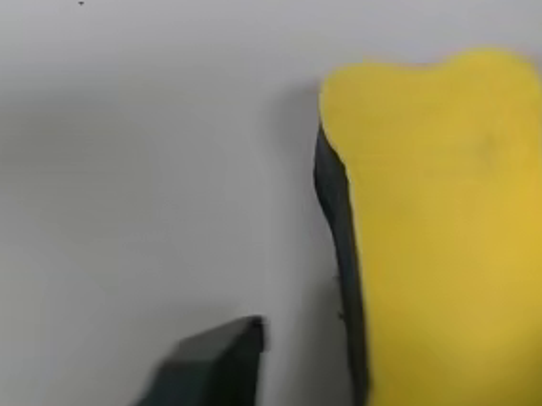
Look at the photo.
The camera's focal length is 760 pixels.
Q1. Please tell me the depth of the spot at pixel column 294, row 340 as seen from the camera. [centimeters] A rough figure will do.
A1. 12 centimeters

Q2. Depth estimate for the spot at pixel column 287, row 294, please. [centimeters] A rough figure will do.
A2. 12 centimeters

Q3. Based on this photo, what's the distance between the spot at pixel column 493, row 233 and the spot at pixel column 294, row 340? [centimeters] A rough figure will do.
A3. 4 centimeters

